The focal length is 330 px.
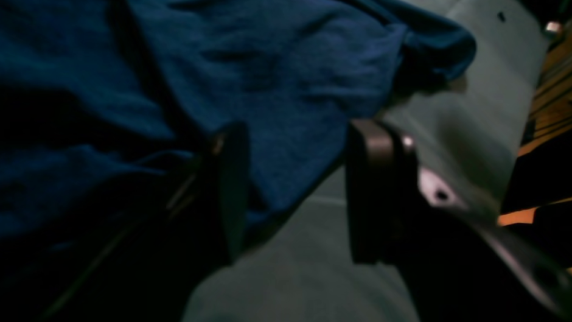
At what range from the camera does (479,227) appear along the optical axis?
2.56 inches

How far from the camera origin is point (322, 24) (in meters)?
0.27

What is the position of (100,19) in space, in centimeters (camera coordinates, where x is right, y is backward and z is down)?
(-11.7, -22.2, -9.0)

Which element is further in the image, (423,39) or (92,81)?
(423,39)

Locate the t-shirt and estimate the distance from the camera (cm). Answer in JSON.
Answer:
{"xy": [254, 64], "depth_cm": 23.9}

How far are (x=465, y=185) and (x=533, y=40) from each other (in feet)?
1.21

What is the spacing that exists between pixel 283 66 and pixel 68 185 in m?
0.15

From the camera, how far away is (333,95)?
251mm

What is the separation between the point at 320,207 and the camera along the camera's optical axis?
0.733 ft

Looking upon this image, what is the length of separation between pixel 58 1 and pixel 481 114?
0.37 metres

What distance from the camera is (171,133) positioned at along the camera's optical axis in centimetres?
20.4

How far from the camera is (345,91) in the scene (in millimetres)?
254

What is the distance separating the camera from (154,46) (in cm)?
21.8

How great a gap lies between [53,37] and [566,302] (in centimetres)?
25.0

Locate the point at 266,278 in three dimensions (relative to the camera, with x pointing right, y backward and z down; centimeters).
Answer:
(-1.1, -19.0, 6.8)

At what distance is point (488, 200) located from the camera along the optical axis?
28.2 cm

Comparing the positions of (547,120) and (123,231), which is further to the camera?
(547,120)

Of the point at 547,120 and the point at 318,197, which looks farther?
the point at 547,120
